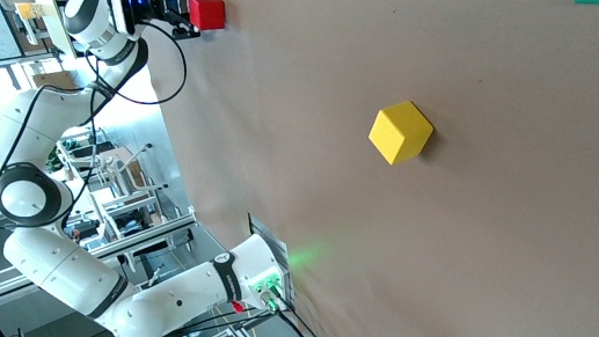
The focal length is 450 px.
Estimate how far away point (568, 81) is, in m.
0.387
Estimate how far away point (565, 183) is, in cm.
42.6
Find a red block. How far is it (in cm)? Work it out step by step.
Location: (204, 7)
Opposite edges: (189, 12), (224, 12)
Apparent size = 224 - 189 = 35 px
Physical size ≈ 6.3 cm
Distance from the camera = focal length · physical size / apparent size = 450 · 6.3 / 35 = 81.0 cm
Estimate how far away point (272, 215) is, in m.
1.066
